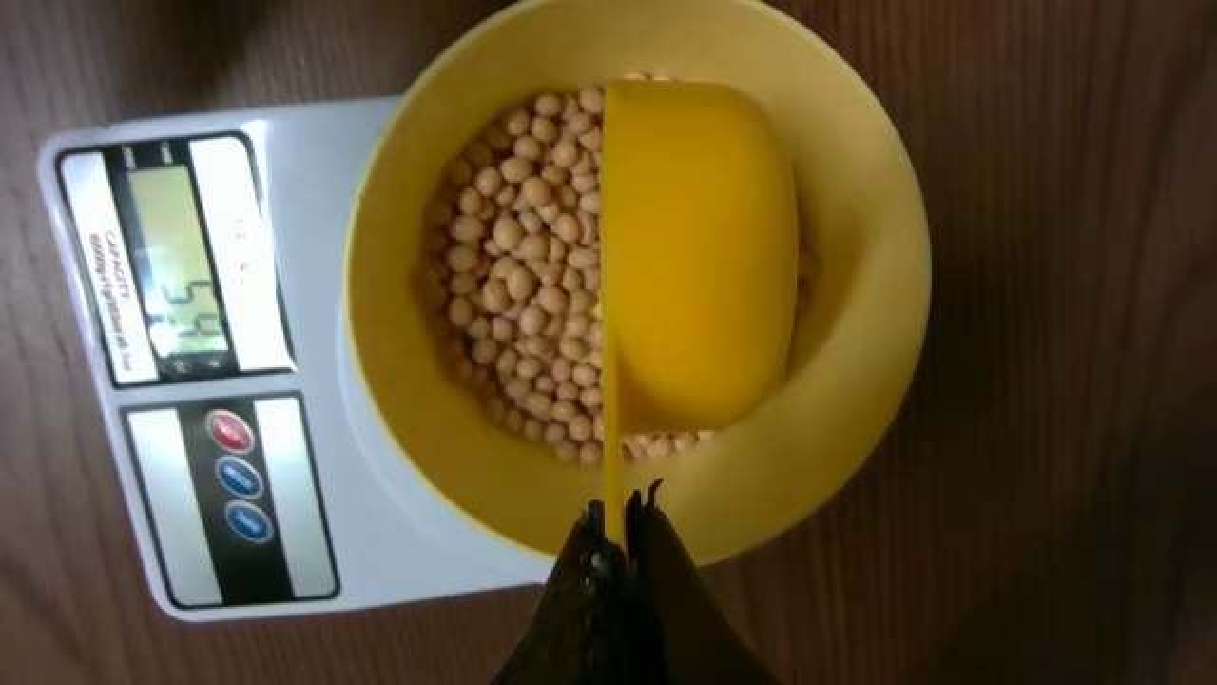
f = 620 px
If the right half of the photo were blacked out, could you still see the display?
yes
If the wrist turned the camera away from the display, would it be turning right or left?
right
